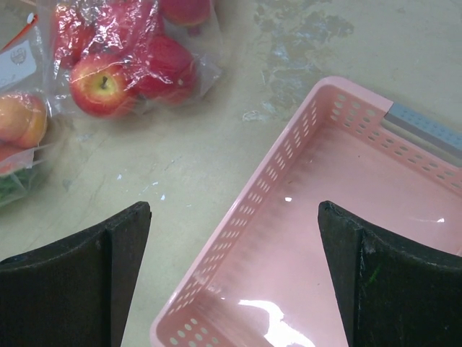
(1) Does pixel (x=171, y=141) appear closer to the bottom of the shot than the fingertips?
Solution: no
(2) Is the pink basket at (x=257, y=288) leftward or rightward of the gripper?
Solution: right
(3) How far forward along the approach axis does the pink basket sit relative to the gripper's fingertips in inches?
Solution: 0.8
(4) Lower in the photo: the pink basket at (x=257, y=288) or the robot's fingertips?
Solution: the pink basket at (x=257, y=288)
